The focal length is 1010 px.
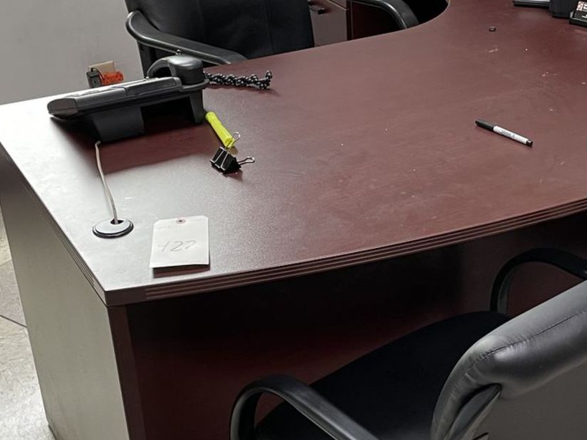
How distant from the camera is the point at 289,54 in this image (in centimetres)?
223

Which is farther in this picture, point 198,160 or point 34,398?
point 34,398

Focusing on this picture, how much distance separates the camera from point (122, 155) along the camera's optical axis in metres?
1.79

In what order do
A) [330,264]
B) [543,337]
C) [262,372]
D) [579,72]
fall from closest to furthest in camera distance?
[543,337] → [330,264] → [262,372] → [579,72]

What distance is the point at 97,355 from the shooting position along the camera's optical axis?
1.63m

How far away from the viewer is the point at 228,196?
1.62m

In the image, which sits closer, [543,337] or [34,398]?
[543,337]

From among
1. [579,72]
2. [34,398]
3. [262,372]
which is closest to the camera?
[262,372]

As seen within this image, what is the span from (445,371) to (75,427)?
802 mm

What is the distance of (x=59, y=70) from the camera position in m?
3.45

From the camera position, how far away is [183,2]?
2615 mm

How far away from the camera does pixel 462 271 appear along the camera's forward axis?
74.5 inches

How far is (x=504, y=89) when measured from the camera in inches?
78.0

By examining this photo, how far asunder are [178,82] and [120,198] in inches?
11.3

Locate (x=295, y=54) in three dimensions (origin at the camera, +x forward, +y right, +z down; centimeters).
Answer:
(224, 1, -36)

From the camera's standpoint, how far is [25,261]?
2.01m

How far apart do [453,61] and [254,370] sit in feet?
2.74

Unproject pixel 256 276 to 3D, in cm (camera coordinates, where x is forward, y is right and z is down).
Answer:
(142, -5, 8)

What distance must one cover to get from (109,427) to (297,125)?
0.62 meters

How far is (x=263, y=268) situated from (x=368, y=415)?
12.3 inches

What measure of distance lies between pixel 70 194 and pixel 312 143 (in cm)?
41

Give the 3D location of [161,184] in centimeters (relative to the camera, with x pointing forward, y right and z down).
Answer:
(167, -21, -6)
